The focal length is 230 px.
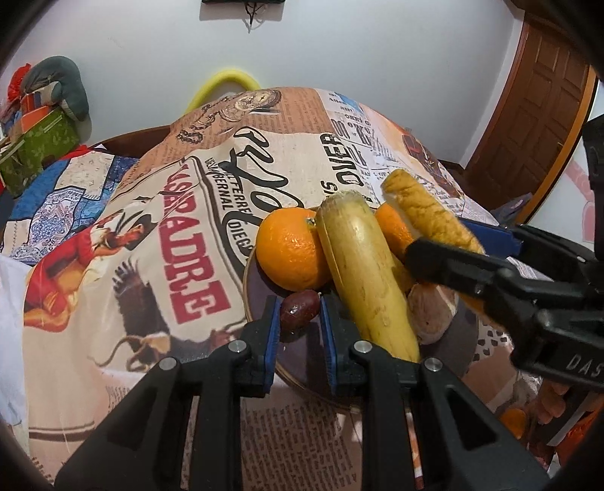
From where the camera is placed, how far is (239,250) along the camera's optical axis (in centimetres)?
18.7

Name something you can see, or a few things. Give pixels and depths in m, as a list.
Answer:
- long yellow banana [365, 272]: 0.111 m
- dark round plate [302, 362]: 0.121 m
- small dark red fruit [299, 313]: 0.116 m

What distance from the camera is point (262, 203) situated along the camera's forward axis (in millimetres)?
242

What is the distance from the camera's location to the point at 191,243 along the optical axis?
0.564 ft

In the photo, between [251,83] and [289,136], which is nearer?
[289,136]

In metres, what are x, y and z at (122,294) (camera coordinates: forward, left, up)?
(0.123, 0.126, -0.036)

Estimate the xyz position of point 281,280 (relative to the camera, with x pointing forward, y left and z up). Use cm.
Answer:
(14.8, 1.4, -2.4)

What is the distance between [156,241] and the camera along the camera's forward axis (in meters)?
0.157

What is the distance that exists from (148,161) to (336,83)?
121.2 centimetres

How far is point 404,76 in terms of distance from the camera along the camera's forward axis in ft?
3.666

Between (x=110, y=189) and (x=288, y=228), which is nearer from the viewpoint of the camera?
(x=288, y=228)

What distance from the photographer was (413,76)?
111.9 centimetres

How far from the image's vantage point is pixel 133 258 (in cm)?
14.3

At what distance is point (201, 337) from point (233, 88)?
1282 mm

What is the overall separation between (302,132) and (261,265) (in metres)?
0.276

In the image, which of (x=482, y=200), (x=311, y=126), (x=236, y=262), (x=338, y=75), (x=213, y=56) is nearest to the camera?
(x=236, y=262)

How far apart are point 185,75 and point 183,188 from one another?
1115 millimetres

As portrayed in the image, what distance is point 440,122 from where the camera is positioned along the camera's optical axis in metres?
1.458
